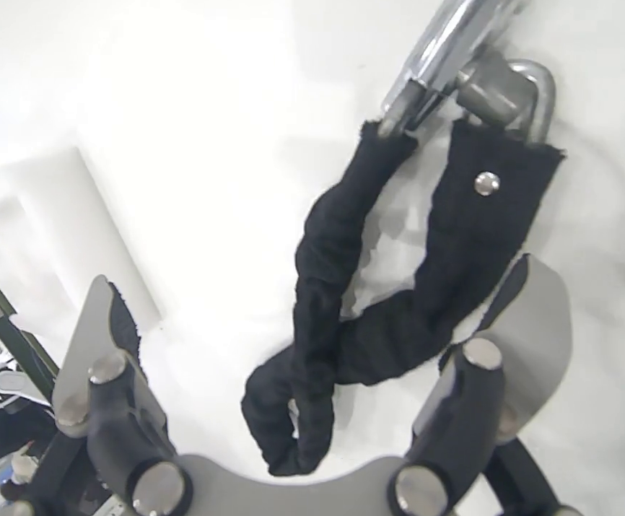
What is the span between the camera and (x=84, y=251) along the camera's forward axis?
0.244 metres

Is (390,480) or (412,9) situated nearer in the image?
(390,480)

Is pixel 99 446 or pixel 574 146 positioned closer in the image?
pixel 99 446

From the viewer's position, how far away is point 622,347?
0.411 ft

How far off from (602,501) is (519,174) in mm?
168

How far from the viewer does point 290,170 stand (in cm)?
16.1

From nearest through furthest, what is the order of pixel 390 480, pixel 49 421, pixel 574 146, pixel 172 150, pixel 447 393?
pixel 390 480
pixel 447 393
pixel 574 146
pixel 172 150
pixel 49 421

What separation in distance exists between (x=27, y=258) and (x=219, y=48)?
36.2 cm

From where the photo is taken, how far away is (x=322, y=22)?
4.92 inches

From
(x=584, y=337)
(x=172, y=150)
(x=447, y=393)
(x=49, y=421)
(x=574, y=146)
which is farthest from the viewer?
(x=49, y=421)

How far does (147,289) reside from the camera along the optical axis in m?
0.284

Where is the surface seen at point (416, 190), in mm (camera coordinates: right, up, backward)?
(41, 26, -137)

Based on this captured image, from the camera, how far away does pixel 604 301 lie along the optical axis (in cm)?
12.2

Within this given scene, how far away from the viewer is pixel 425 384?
7.06 inches

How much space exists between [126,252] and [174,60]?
0.533 feet

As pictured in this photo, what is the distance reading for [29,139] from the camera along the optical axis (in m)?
0.271

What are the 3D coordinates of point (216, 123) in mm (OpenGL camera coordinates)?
(-47, 67, -170)

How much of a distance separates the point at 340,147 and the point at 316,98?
22 mm

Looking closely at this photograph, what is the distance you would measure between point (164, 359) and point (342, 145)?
28.8cm

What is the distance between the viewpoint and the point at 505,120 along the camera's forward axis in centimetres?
10.1

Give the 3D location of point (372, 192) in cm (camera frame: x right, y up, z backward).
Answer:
(2.2, 2.3, -12.5)

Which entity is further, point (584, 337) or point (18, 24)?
point (18, 24)

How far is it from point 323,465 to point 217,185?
0.754ft
